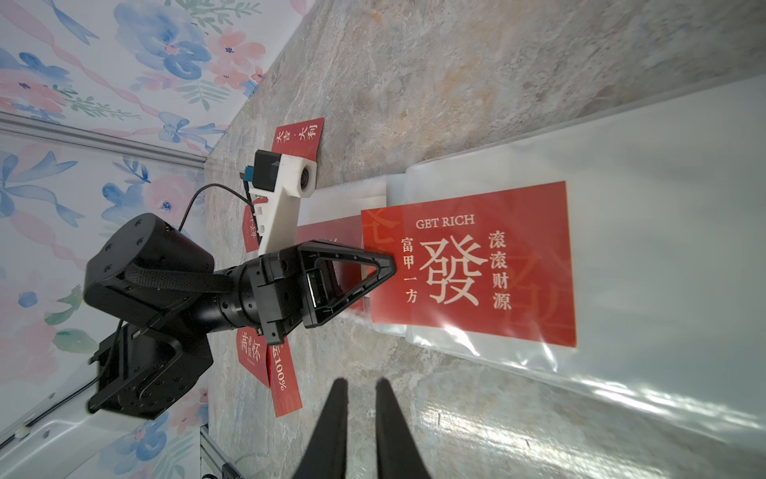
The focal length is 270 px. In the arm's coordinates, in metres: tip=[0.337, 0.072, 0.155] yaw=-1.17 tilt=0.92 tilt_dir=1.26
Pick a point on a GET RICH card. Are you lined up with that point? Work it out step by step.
GET RICH card: at (469, 265)
Going straight down, the gripper lands at: (499, 330)
Error right in the picture ≈ -0.017 m
Error up in the picture ≈ 0.042 m
Picture right, in the arm's axes = (cos(yaw), sin(yaw)) = (cos(-1.17), sin(-1.17)) = (0.390, -0.921)
Picture up, in the arm's axes = (-sin(yaw), cos(yaw)) = (0.921, 0.390)
Move = error right * picture right + error up * picture up = -0.017 * (0.390, -0.921) + 0.042 * (0.921, 0.390) = (0.032, 0.032) m
Target = tip + move = (0.337, 0.072) + (0.032, 0.032) = (0.369, 0.104) m
Distance to move = sqrt(0.032^2 + 0.032^2) = 0.045 m
Lined up (within 0.02 m)? 0.045 >= 0.02, so no
